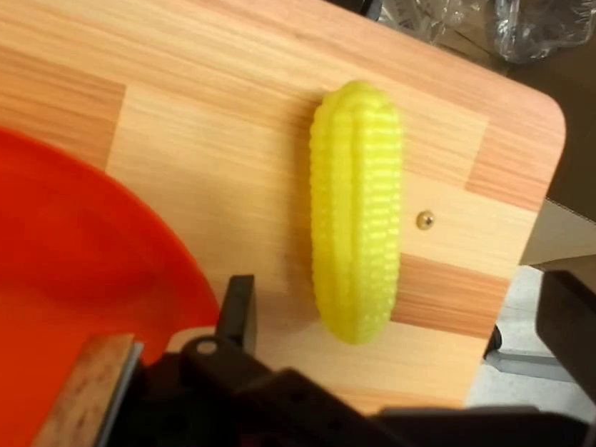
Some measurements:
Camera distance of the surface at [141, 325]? 0.180 m
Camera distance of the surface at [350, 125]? 0.168 m
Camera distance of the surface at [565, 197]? 0.639 m
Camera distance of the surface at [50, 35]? 0.159 m
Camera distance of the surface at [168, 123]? 0.175 m
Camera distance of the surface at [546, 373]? 0.873 m
